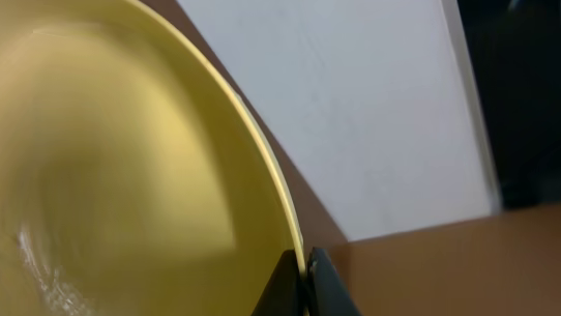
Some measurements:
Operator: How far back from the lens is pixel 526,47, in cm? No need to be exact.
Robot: 49 centimetres
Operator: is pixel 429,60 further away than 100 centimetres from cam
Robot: no
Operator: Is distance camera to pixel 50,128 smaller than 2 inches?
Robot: no
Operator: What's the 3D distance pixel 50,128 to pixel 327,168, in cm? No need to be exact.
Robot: 61 centimetres
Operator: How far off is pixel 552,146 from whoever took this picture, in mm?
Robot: 600 millimetres
